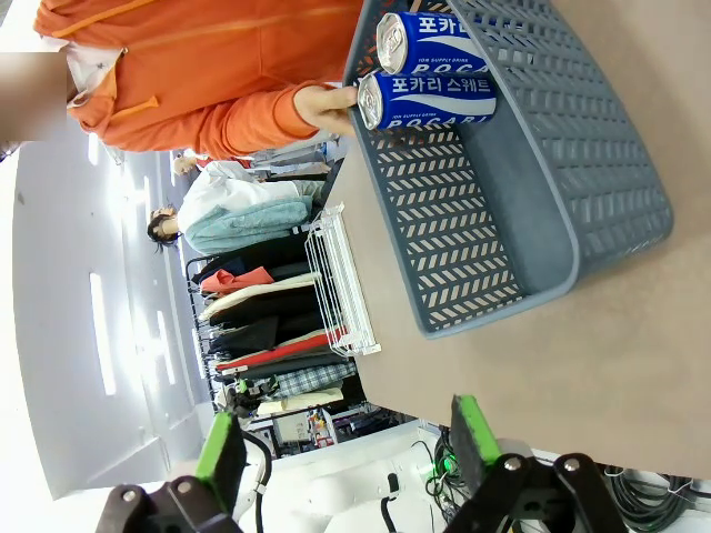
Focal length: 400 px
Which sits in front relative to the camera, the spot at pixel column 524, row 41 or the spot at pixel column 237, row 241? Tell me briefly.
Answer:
That's the spot at pixel column 524, row 41.
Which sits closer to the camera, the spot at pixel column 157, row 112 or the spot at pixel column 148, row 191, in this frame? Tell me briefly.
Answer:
I'd say the spot at pixel column 157, row 112.
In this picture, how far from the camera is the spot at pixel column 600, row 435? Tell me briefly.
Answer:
Roughly 32.2 cm.
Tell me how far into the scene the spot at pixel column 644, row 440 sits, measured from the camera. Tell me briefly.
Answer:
Roughly 26.4 cm from the viewpoint.
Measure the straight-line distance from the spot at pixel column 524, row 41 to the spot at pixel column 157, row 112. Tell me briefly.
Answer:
About 55.2 cm apart.
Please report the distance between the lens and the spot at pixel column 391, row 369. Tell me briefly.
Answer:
100.1 cm or so.
